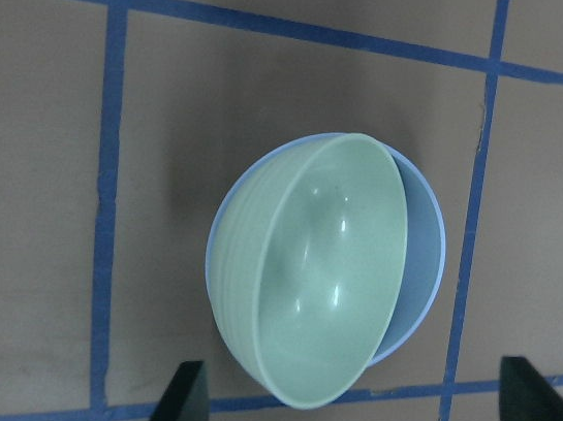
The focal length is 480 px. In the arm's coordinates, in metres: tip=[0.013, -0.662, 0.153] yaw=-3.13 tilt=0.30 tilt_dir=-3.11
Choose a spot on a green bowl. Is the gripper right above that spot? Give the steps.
Green bowl: at (308, 250)
Where the gripper would land: (270, 273)
Offset right in the picture ≈ 0.026 m
Offset up in the picture ≈ 0.010 m
Picture right, in the arm's axes = (cos(yaw), sin(yaw)) = (cos(-3.13), sin(-3.13)) = (-1.000, -0.012)
Picture up, in the arm's axes = (-sin(yaw), cos(yaw)) = (0.012, -1.000)
Move = offset right * picture right + offset up * picture up = 0.026 * (-1.000, -0.012) + 0.010 * (0.012, -1.000) = (-0.026, -0.010) m
Goal = tip + move = (0.013, -0.662) + (-0.026, -0.010) = (-0.013, -0.672) m
Distance to move = sqrt((-0.026)^2 + (-0.010)^2) = 0.028 m
Lined up (within 0.02 m)? 0.028 >= 0.02, so no
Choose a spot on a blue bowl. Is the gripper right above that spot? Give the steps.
Blue bowl: at (426, 245)
Where the gripper would land: (270, 273)
Offset right in the picture ≈ 0.087 m
Offset up in the picture ≈ 0.015 m
Picture right, in the arm's axes = (cos(yaw), sin(yaw)) = (cos(-3.13), sin(-3.13)) = (-1.000, -0.012)
Picture up, in the arm's axes = (-sin(yaw), cos(yaw)) = (0.012, -1.000)
Move = offset right * picture right + offset up * picture up = 0.087 * (-1.000, -0.012) + 0.015 * (0.012, -1.000) = (-0.087, -0.016) m
Goal = tip + move = (0.013, -0.662) + (-0.087, -0.016) = (-0.074, -0.678) m
Distance to move = sqrt((-0.087)^2 + (-0.016)^2) = 0.088 m
Lined up (within 0.02 m)? 0.088 >= 0.02, so no
